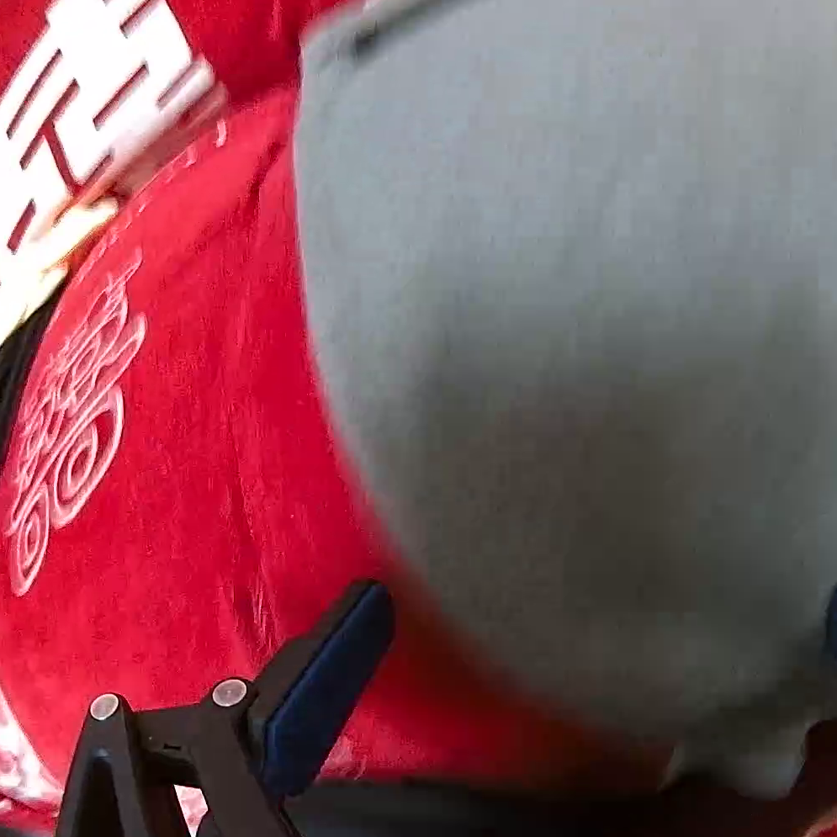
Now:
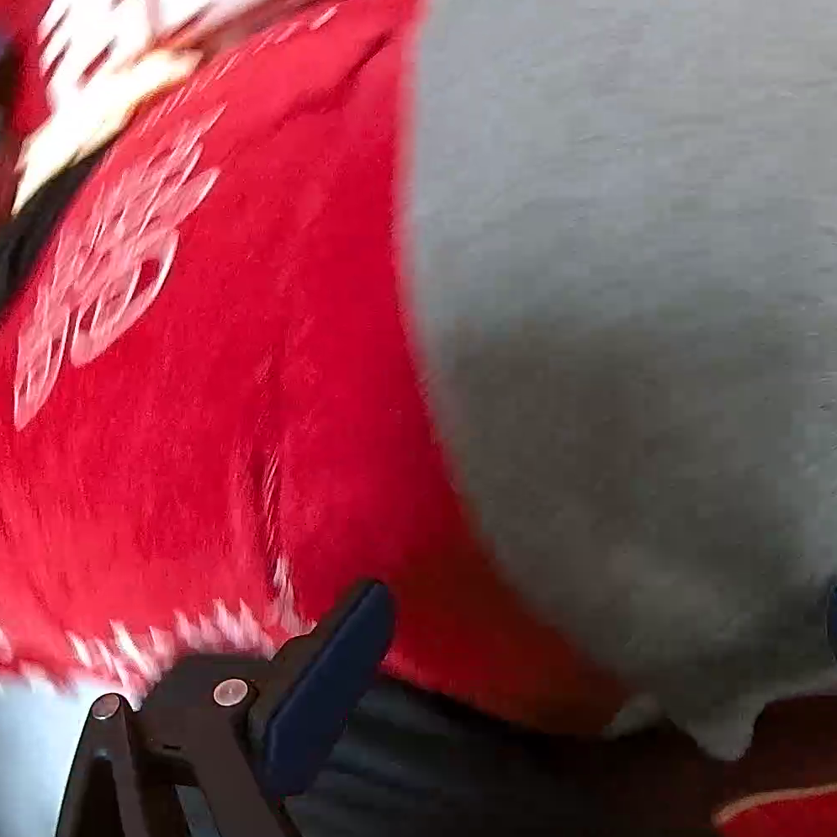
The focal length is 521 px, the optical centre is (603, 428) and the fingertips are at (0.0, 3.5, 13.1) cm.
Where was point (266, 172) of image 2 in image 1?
[191, 304]
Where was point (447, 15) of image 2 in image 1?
[322, 106]
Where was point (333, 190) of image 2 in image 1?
[256, 308]
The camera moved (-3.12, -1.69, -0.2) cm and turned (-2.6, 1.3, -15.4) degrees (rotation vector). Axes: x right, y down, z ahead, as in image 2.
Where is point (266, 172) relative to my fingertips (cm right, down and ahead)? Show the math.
Same point in image 1: (191, 304)
Lens distortion: too large to triangulate
Estimated depth: about 17.4 cm
Right of the camera: about -15.0 cm
Down from the camera: about -11.4 cm
From the fingertips = (right, down, depth) - fingertips = (-15.0, -11.4, 17.4) - (0.0, 3.5, 13.1) = (-15.0, -14.9, 4.3) cm
Would the fingertips close on that exact spot? no
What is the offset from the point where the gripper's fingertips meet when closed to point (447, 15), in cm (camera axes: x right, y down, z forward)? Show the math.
Same point in image 1: (322, 106)
Lens distortion: too large to triangulate
Estimated depth: about 17.6 cm
Right of the camera: about -7.2 cm
Down from the camera: about -19.1 cm
From the fingertips = (right, down, depth) - fingertips = (-7.2, -19.1, 17.6) - (0.0, 3.5, 13.1) = (-7.2, -22.6, 4.5) cm
Would the fingertips close on that exact spot? no
